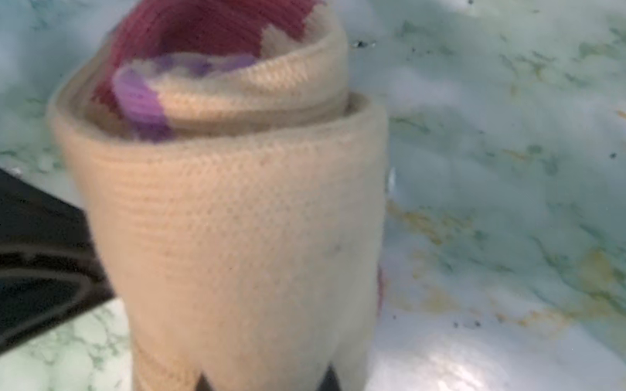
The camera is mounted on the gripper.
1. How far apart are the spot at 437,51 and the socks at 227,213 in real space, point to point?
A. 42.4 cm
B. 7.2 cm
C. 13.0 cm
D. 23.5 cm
B
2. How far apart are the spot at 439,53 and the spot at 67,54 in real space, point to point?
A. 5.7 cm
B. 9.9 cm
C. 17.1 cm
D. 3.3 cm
B
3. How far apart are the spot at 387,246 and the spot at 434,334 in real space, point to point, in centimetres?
2.2 cm.
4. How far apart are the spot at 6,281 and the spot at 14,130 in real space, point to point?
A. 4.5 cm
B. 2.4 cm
A
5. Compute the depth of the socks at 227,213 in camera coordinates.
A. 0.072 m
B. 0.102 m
A
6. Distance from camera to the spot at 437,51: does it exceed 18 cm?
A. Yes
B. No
B
